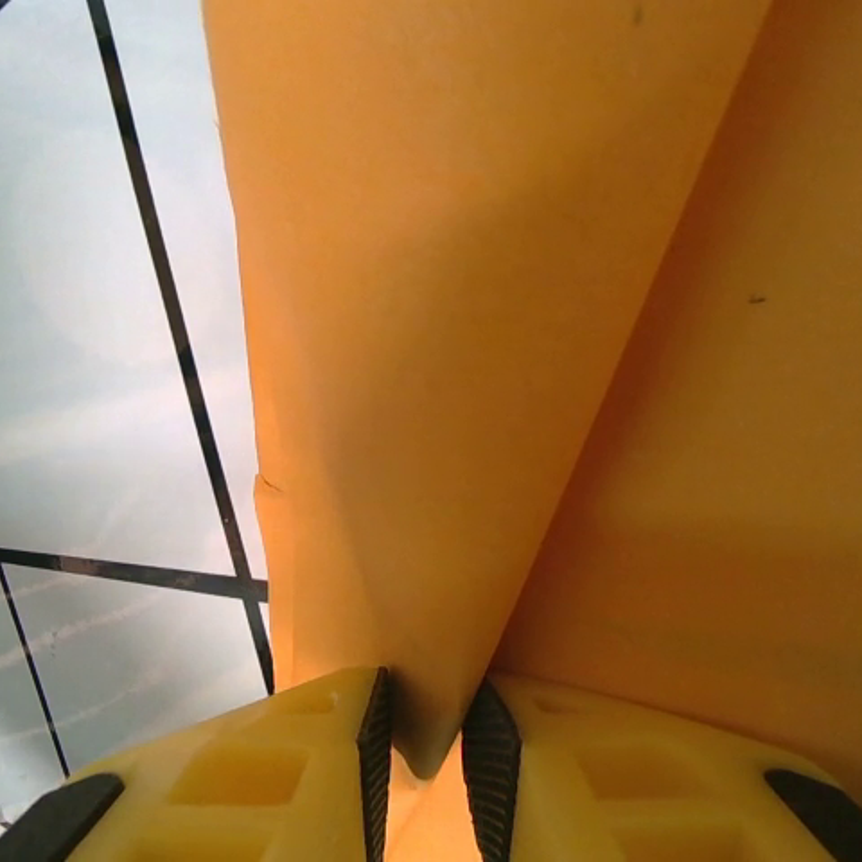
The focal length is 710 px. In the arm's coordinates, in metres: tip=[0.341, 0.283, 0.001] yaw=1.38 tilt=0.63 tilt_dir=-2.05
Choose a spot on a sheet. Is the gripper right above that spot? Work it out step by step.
Sheet: at (464, 358)
Where the gripper would land: (442, 700)
Gap right in the image ≈ 0.007 m
Gap up in the image ≈ 0.047 m
Image right, in the arm's axes = (cos(yaw), sin(yaw)) = (cos(1.38), sin(1.38)) = (0.190, 0.982)
Image up, in the arm's axes = (-sin(yaw), cos(yaw)) = (-0.982, 0.190)
Move = gap right × image right + gap up × image up = 0.007 × (0.190, 0.982) + 0.047 × (-0.982, 0.190) = (-0.045, 0.016) m
Goal = tip + move = (0.341, 0.283) + (-0.045, 0.016) = (0.296, 0.299) m
Distance to move = √((-0.045)² + 0.016²) = 0.048 m
Lined up (within 0.02 m)? 0.048 ≥ 0.02, so no
